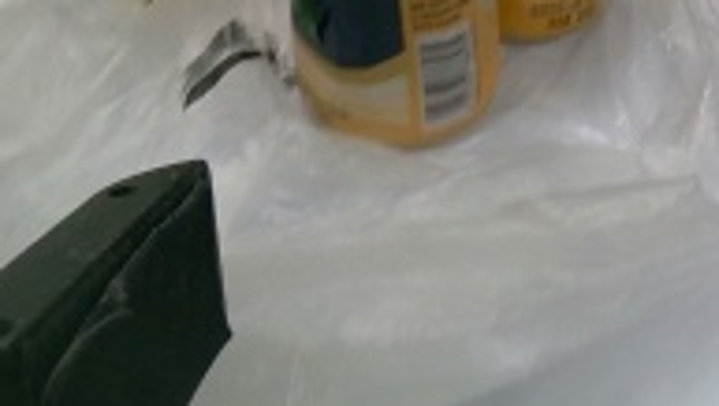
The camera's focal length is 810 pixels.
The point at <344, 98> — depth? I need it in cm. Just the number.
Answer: 22.0
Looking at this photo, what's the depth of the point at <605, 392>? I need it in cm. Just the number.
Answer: 18.3
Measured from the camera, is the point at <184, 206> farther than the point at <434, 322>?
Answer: Nope
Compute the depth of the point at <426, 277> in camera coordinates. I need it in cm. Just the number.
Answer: 20.2
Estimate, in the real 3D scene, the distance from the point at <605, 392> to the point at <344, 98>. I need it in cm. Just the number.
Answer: 10.1
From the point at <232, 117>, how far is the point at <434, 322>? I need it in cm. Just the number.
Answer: 8.3
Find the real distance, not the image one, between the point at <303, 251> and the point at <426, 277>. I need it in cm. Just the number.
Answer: 3.2
